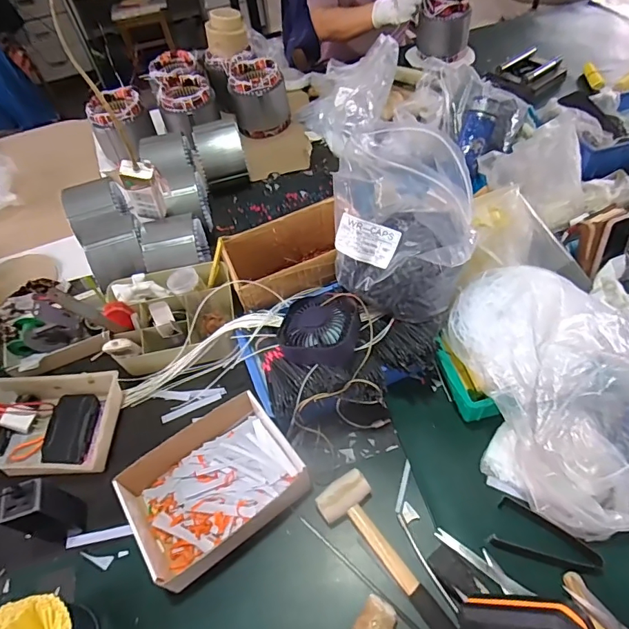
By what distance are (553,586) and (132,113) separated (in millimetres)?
1329

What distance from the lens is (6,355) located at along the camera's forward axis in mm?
876

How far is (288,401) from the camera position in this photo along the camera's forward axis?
27.47 inches

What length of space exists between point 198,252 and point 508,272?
0.569 metres

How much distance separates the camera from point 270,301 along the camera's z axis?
2.717 ft

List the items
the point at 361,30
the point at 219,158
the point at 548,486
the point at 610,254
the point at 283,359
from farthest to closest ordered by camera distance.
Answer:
the point at 361,30, the point at 219,158, the point at 610,254, the point at 283,359, the point at 548,486

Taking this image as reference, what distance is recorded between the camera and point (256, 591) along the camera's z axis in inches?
24.87

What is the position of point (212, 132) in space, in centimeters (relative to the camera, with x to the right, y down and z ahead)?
(-25.5, -45.2, 111.5)

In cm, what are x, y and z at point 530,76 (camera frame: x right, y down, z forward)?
(64.6, -71.4, 134.5)

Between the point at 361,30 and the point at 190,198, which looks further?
the point at 361,30

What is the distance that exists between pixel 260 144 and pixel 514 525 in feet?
3.755

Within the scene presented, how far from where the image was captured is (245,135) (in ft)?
4.401

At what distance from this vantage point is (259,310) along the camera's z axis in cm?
80.8

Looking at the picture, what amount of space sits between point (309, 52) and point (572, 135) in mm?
1675

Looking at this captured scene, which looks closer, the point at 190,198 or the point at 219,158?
the point at 190,198

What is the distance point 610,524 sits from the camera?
0.587 meters

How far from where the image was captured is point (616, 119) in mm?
1145

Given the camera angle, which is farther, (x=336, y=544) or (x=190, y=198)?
(x=190, y=198)

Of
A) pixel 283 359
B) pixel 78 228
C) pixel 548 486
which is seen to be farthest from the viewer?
pixel 78 228

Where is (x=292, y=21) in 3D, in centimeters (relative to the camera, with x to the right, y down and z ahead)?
(-10.3, -139.2, 212.8)

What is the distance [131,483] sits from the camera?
700 mm

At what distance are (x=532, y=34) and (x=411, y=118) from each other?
3.232 ft

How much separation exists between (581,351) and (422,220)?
27.7 cm
